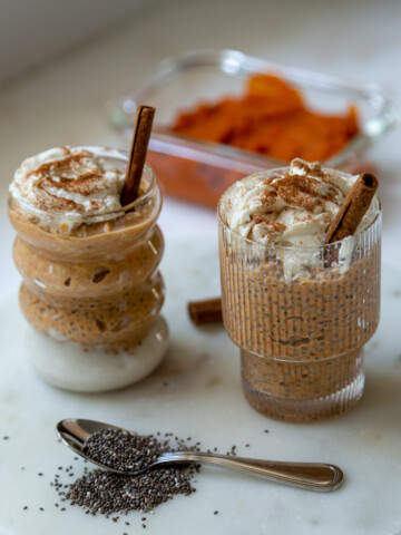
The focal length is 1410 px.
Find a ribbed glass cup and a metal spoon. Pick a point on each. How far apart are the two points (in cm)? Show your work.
Ribbed glass cup: at (301, 318), depth ≈ 68.2 cm
Metal spoon: at (245, 465), depth ≈ 68.7 cm
Difference across the image ≈ 7.7 cm
Depth difference = 68.7 − 68.2 = 0.5 cm
Straight-line distance = √(difference across the image² + depth difference²) = √(7.7² + 0.5²) = 7.7 cm
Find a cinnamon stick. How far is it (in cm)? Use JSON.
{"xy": [137, 154], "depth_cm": 72.1}
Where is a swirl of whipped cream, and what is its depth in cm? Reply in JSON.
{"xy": [290, 205], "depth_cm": 67.9}
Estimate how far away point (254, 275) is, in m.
0.681
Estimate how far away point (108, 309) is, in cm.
73.7
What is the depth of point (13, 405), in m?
0.749
